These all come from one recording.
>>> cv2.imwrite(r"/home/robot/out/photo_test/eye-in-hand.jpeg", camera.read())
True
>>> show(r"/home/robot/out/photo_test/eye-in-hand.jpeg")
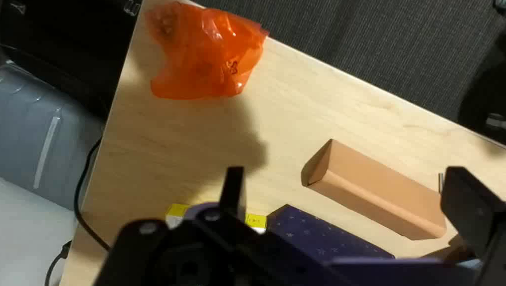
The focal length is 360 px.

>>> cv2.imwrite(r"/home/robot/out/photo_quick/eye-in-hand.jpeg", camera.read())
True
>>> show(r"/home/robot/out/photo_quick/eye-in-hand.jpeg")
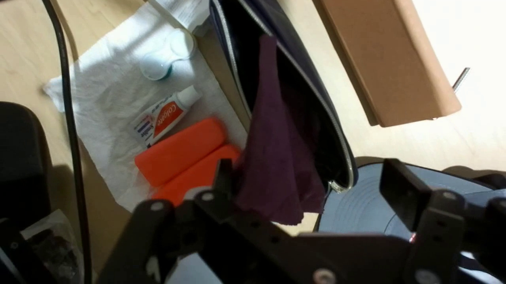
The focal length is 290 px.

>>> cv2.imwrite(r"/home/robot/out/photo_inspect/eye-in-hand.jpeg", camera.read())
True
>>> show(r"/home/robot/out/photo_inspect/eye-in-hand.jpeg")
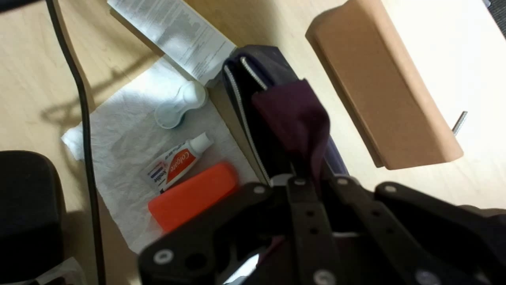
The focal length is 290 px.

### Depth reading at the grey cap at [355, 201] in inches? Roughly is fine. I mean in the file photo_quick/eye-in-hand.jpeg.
Roughly 12 inches.

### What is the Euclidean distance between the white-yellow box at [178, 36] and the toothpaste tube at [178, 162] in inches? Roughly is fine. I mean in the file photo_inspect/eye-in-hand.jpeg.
approx 5 inches

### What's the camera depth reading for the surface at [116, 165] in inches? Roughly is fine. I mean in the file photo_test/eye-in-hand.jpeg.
20 inches.

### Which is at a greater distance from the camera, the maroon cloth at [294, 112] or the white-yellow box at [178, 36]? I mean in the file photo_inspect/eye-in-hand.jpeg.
The farther one is the white-yellow box.

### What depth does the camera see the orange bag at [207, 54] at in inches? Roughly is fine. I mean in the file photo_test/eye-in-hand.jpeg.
Around 17 inches.

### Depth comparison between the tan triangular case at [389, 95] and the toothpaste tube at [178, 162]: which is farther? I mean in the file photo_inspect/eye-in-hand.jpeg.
The toothpaste tube lies farther out.

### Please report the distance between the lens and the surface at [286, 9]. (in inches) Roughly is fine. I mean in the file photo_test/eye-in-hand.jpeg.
45 inches or so.

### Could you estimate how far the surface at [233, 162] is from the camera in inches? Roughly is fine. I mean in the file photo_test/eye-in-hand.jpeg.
Around 19 inches.

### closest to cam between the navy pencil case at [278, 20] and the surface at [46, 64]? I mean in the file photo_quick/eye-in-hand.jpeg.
That's the navy pencil case at [278, 20].

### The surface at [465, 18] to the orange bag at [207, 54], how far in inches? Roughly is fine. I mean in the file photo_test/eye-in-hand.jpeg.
Just about 40 inches.

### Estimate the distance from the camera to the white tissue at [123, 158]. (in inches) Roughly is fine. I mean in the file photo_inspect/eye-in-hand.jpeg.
It's roughly 14 inches from the lens.

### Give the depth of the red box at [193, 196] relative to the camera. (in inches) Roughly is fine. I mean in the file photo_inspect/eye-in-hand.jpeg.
Close to 13 inches.

